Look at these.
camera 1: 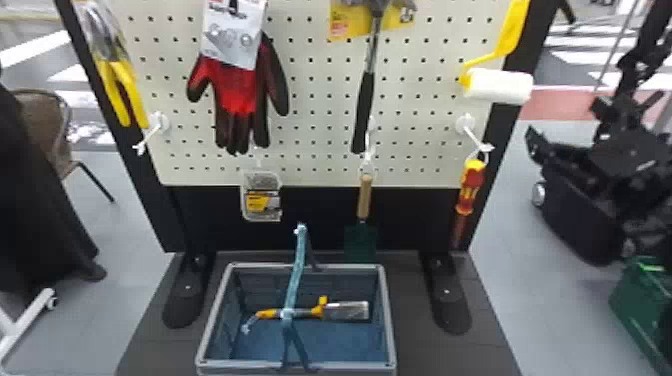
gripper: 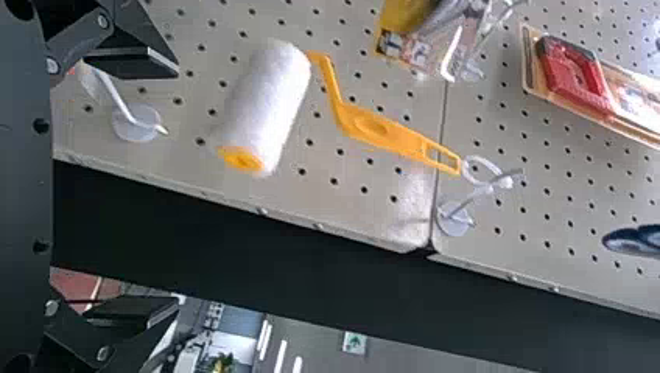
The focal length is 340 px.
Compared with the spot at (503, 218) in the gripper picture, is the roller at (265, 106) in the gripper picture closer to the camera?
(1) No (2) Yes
(2)
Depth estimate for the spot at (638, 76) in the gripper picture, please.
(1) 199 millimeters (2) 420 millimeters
(2)
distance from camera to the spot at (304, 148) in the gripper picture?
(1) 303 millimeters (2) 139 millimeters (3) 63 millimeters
(1)
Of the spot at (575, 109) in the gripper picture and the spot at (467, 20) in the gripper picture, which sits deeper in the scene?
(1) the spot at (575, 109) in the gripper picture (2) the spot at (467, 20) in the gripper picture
(1)
